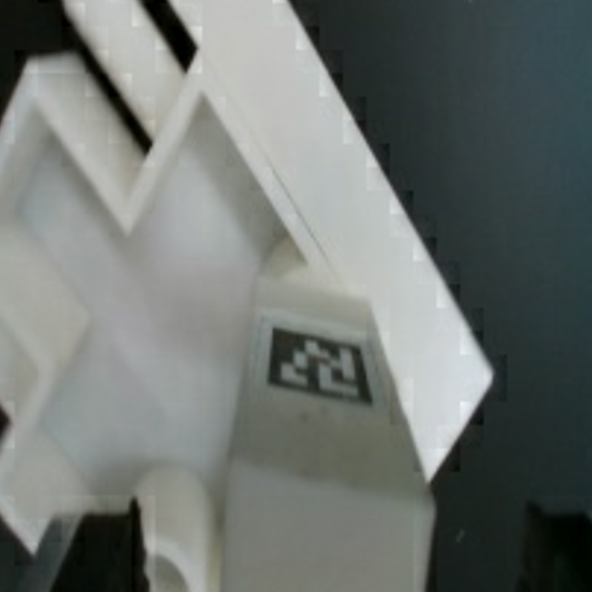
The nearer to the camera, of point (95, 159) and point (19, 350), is point (95, 159).
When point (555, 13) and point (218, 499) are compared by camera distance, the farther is point (218, 499).
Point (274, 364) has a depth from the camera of 9.8 cm.
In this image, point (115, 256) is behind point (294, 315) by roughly 4.1 cm.
